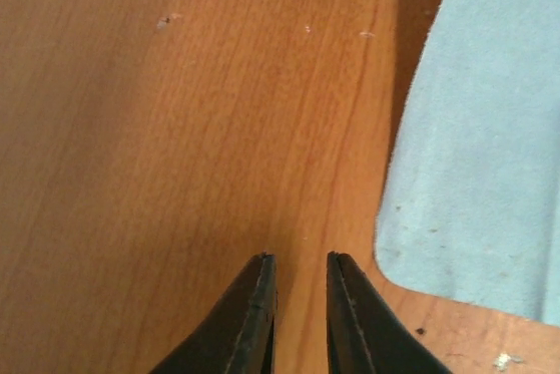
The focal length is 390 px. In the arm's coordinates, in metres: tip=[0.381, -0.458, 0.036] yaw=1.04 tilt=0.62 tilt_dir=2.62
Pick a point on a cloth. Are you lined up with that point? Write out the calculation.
Cloth: pixel (497, 218)
Going straight down, the gripper lands at: (301, 266)
Error right in the picture ≈ 0.059 m
Error up in the picture ≈ 0.012 m
Picture right, in the arm's axes = (cos(yaw), sin(yaw)) = (cos(1.04), sin(1.04)) = (0.506, 0.862)
Picture up, in the arm's axes = (-sin(yaw), cos(yaw)) = (-0.862, 0.506)
Move = error right × picture right + error up × picture up = 0.059 × (0.506, 0.862) + 0.012 × (-0.862, 0.506) = (0.020, 0.057) m
Goal = tip + move = (0.381, -0.458) + (0.020, 0.057) = (0.401, -0.401) m
Length of the move = √(0.020² + 0.057²) = 0.060 m
Lined up (within 0.02 m)? 0.060 ≥ 0.02, so no
